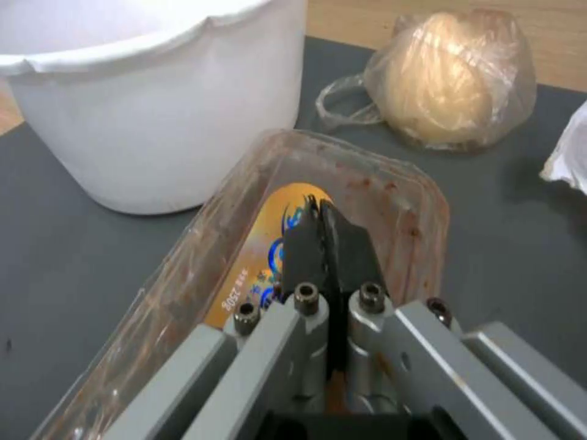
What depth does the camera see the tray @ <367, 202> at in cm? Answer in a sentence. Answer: Relative to the camera, the tray @ <367, 202> sits at a depth of 18.0 cm.
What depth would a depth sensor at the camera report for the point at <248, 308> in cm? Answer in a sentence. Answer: Judging by eye, the point at <248, 308> is 9.1 cm from the camera.
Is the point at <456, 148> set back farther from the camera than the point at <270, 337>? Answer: Yes.
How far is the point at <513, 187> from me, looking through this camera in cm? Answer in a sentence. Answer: The picture puts the point at <513, 187> at a depth of 18.2 cm.
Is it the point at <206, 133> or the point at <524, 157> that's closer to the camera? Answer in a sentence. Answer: Of the point at <206, 133> and the point at <524, 157>, nearest the camera position is the point at <206, 133>.
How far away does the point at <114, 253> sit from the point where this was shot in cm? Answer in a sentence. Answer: Measured from the camera, the point at <114, 253> is 18.5 cm away.
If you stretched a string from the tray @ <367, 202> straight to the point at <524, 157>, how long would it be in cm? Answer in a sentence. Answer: The distance of the tray @ <367, 202> from the point at <524, 157> is about 11.0 cm.
